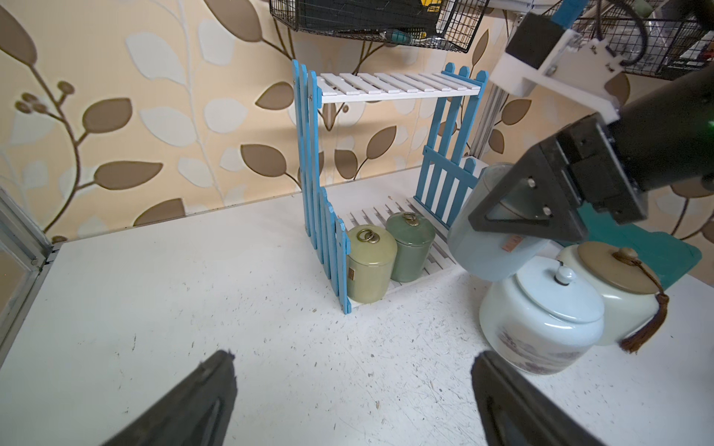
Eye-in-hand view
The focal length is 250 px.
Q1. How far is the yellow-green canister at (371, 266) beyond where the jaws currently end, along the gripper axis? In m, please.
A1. Roughly 0.213 meters.

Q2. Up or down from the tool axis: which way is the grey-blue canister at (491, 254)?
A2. In the gripper's frame, pointing straight at the grey-blue canister at (491, 254) requires the gripper to move down.

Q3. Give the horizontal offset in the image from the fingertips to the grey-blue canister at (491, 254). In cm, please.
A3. Maybe 13.1 centimeters to the right.

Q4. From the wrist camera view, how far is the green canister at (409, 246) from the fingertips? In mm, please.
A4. The fingertips are 291 millimeters from the green canister at (409, 246).

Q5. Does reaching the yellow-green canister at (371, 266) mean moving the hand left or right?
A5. Confirmed: right.

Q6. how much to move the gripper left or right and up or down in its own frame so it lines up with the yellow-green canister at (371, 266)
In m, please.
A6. To center the yellow-green canister at (371, 266) on the tool axis, the gripper moves 0.021 meters to the right and 0.115 meters down.

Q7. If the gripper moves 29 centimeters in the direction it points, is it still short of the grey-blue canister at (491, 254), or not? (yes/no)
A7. no

